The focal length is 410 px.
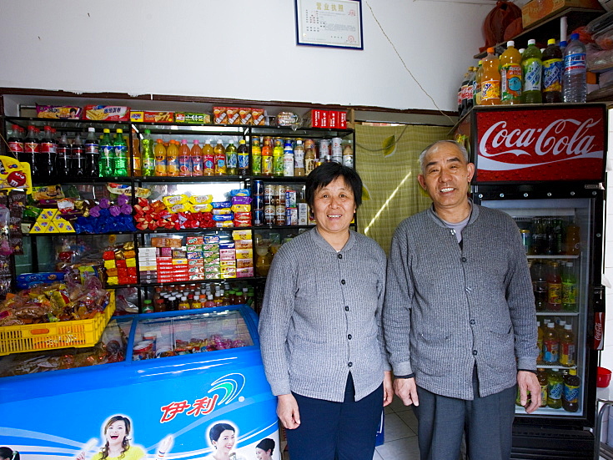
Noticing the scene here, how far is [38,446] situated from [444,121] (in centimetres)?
364

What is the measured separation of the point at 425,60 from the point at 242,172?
6.15 ft

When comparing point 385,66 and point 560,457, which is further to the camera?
point 385,66

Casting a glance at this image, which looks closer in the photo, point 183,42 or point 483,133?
point 483,133

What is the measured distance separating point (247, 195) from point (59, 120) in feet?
4.68

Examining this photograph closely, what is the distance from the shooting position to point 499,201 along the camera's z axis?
2.45 m

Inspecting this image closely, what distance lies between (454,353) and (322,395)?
1.84 ft

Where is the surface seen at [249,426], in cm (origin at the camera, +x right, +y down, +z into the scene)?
(-27, 93, 198)

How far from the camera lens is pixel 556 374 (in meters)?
2.52

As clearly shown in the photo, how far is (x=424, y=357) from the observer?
1729 millimetres

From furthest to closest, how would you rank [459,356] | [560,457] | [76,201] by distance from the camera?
[76,201], [560,457], [459,356]

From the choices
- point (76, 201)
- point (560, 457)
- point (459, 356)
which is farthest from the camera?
point (76, 201)

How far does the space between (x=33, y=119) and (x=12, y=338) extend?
188cm

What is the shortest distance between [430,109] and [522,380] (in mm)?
2515

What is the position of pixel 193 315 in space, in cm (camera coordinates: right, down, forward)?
(-69, 52, 255)

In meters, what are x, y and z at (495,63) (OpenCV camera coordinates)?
(1.30, -1.14, 2.76)

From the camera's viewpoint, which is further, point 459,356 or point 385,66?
point 385,66

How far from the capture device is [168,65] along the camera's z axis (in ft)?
10.4

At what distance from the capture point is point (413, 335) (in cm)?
180

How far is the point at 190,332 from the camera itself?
7.65 ft

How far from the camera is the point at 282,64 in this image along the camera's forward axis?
333 centimetres

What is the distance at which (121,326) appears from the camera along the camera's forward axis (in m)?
2.37

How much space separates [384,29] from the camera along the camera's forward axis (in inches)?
136
